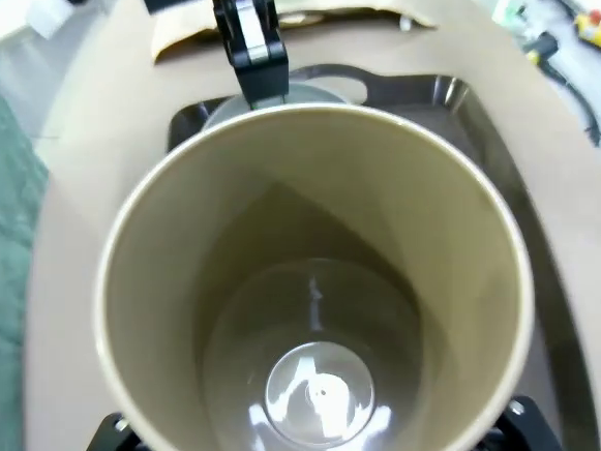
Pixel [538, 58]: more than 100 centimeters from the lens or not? No
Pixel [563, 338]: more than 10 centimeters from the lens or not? Yes
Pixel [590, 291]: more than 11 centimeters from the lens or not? Yes
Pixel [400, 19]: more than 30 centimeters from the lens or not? Yes
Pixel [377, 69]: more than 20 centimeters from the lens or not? Yes
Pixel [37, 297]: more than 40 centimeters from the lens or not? No
